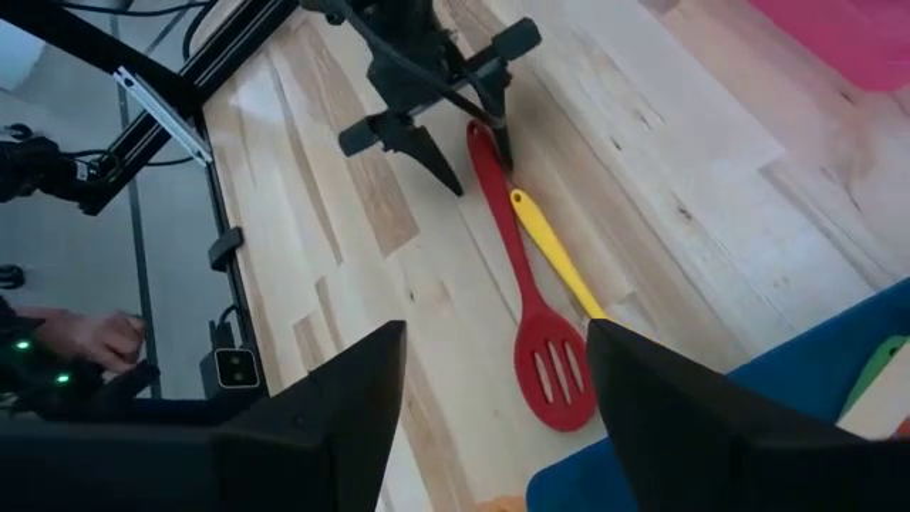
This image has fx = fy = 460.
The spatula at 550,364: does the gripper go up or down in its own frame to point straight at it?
Move the gripper down.
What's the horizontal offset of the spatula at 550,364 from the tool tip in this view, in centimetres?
5.9cm right, roughly.
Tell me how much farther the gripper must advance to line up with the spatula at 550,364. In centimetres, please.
Looks like 19.3cm.
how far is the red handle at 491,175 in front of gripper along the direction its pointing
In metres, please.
0.300m in the pointing direction.
